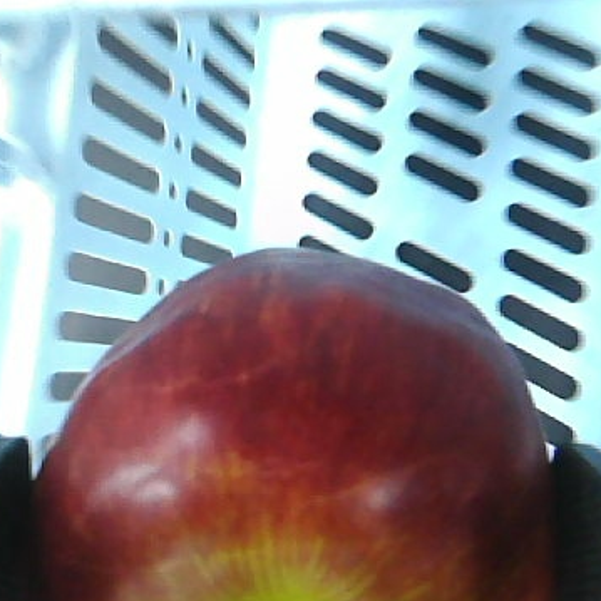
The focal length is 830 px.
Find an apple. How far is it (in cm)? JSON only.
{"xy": [290, 503], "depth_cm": 9.2}
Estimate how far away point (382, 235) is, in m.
0.324
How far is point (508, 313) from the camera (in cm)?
31.1
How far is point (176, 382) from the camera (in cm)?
9.8
